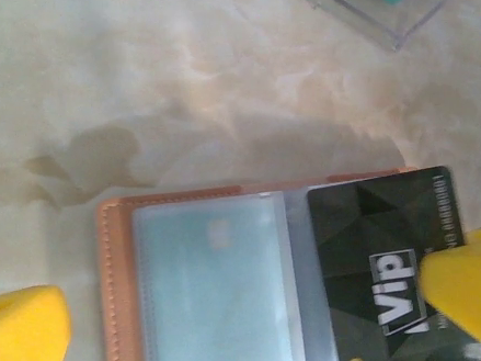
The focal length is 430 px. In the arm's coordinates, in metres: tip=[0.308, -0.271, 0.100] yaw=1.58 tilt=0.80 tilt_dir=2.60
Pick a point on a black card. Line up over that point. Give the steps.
Black card: at (374, 249)
Spot straight below the gripper: (181, 282)
Offset right in the picture ~ 0.058 m
Offset up in the picture ~ 0.012 m
Picture right, in the arm's axes = (cos(yaw), sin(yaw)) = (cos(1.58), sin(1.58)) = (-0.009, 1.000)
Picture up, in the arm's axes = (-sin(yaw), cos(yaw)) = (-1.000, -0.009)
Move = offset right * picture right + offset up * picture up = 0.058 * (-0.009, 1.000) + 0.012 * (-1.000, -0.009) = (-0.013, 0.058) m
Target = tip + move = (0.308, -0.271) + (-0.013, 0.058) = (0.295, -0.213) m
Distance to move = sqrt((-0.013)**2 + 0.058**2) = 0.059 m
Lined up already (within 0.02 m)? 0.059 >= 0.02, so no
